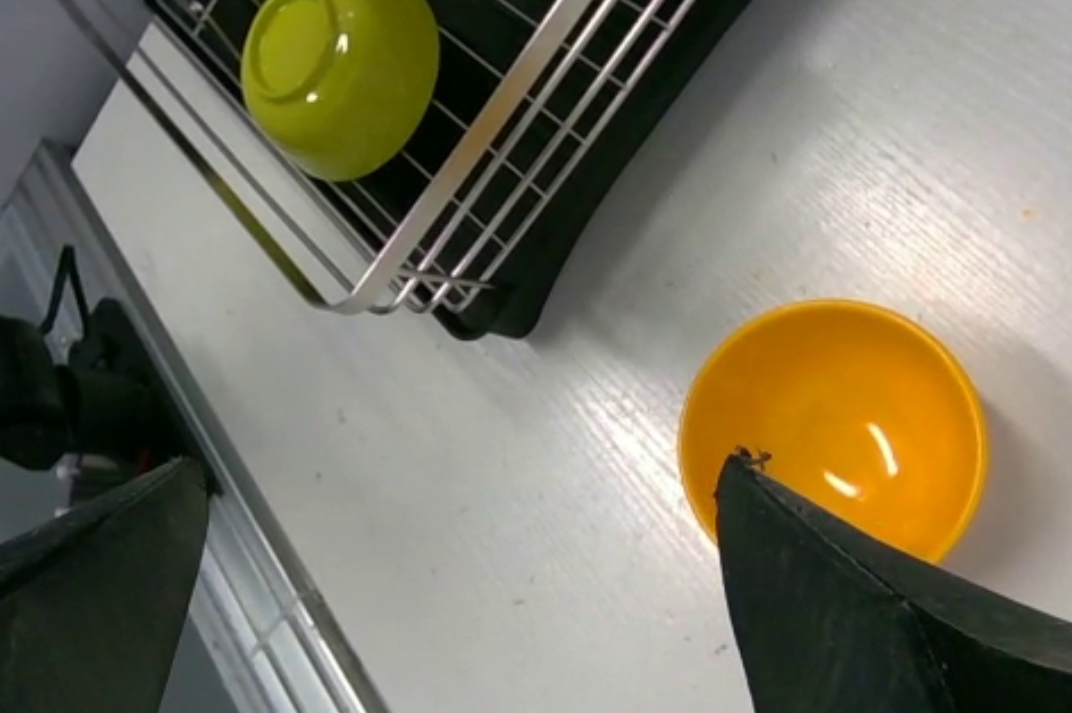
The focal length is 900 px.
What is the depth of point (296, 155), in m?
0.460
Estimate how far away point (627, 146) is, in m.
0.420
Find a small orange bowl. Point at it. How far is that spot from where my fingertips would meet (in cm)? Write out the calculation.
Where the fingertips would meet: pixel (457, 483), depth ~ 14.9 cm
Small orange bowl: pixel (861, 412), depth ~ 35.8 cm
Ahead = object depth - fingertip depth = 35.8 - 14.9 = 20.9 cm
Right of the fingertips ~ 15.5 cm
Down from the fingertips ~ -0.2 cm
Distance = sqrt(ahead**2 + right**2 + down**2) = sqrt(20.9**2 + 15.5**2 + (-0.2)**2) = 26.0 cm
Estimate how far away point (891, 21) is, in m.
0.385
